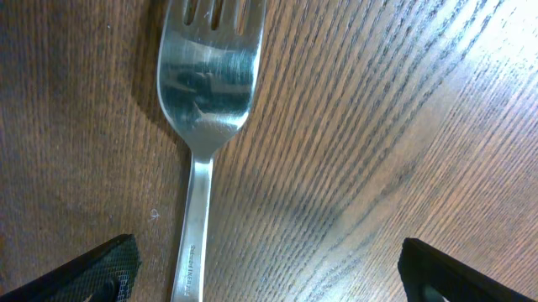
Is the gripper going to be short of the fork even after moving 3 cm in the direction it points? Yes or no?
No.

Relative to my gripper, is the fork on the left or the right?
Left.

